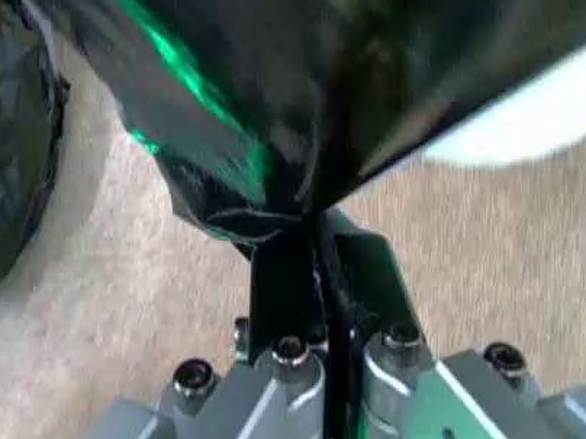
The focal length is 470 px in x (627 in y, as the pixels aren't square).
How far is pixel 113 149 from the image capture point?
44.6 centimetres

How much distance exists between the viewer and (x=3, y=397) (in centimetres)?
42.5

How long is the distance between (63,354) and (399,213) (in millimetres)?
316

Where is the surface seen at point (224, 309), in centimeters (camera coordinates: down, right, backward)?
(5.7, -5.9, -39.3)

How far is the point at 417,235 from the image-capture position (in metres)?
0.37

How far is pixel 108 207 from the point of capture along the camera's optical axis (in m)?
0.44

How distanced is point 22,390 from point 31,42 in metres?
0.24

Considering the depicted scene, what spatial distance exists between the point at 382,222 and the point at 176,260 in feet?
0.59

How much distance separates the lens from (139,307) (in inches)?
16.19

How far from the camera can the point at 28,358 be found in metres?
0.43

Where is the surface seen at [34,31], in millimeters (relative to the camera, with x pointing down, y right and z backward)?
(-122, -224, -387)

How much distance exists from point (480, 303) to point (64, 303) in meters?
0.36

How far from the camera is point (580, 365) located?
323 millimetres

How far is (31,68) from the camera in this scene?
37.7 centimetres

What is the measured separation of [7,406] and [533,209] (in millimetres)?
472

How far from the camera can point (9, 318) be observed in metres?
0.44

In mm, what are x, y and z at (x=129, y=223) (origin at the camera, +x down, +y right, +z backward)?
(3, -153, -428)

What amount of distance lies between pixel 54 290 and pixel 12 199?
9.1 cm
